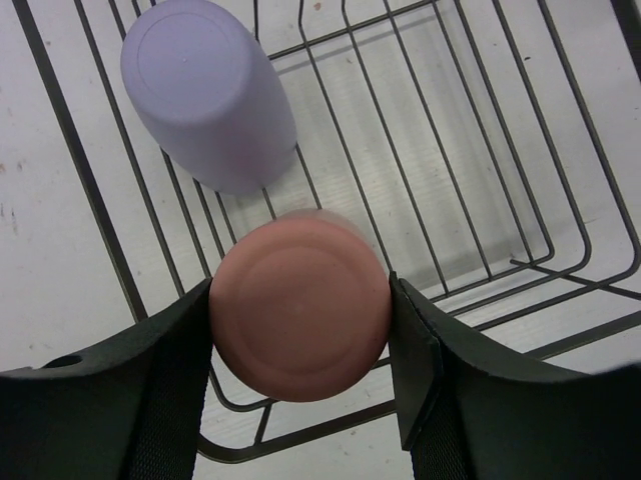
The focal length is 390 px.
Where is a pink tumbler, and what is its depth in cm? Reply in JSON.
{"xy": [300, 320], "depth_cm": 12.1}
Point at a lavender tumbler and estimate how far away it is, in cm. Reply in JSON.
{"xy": [205, 95], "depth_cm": 15.1}
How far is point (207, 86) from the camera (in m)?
0.151
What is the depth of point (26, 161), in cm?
28.2
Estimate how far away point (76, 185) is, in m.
0.282
